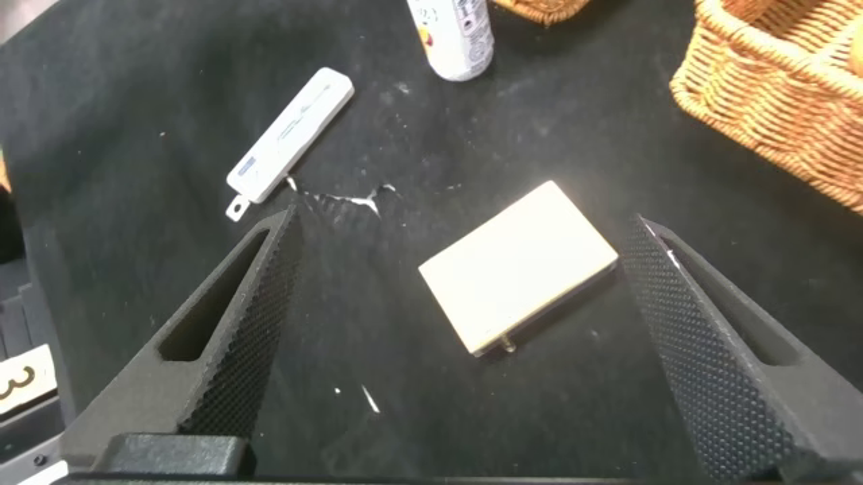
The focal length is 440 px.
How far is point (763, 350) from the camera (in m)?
0.083
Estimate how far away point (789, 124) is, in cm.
22.5
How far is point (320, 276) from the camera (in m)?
0.306
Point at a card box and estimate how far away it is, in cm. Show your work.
Location: (519, 264)
Edges: (445, 313), (585, 219)
Size in pixels = sqrt((585 - 445)^2 + (313 - 219)^2) = 169 px
Physical size: about 9.6 cm
Distance from the camera = focal length * physical size / size in pixels = 440 * 9.6 / 169 = 25.0 cm
